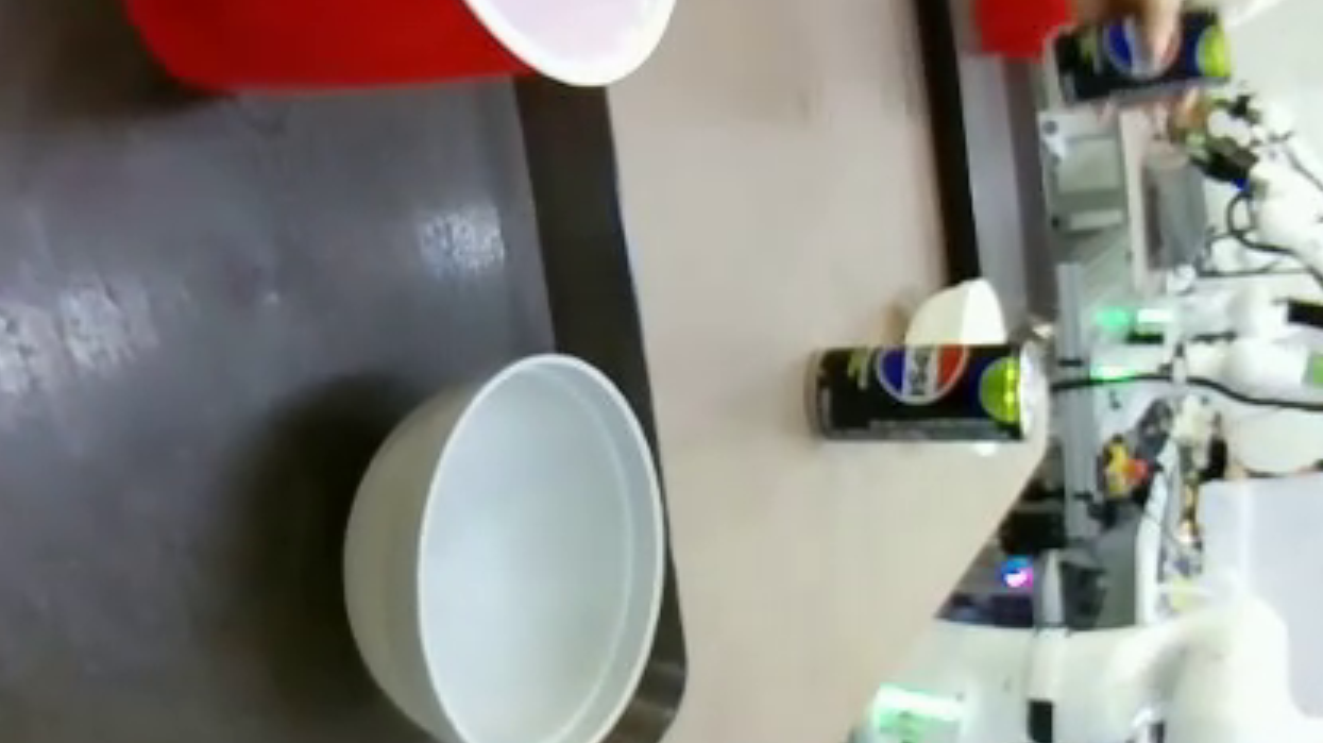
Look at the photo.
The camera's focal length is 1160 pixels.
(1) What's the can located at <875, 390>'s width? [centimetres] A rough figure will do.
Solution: Somewhere near 5 cm.
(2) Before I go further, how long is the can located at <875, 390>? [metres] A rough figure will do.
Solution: It comes to about 0.12 m.
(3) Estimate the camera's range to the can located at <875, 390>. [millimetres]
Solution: Estimated at 586 mm.
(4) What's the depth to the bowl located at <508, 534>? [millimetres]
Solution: Maybe 353 mm.
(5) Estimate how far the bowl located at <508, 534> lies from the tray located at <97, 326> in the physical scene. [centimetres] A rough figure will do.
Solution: I get 15 cm.
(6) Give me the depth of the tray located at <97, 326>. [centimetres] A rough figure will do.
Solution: Depth: 24 cm.
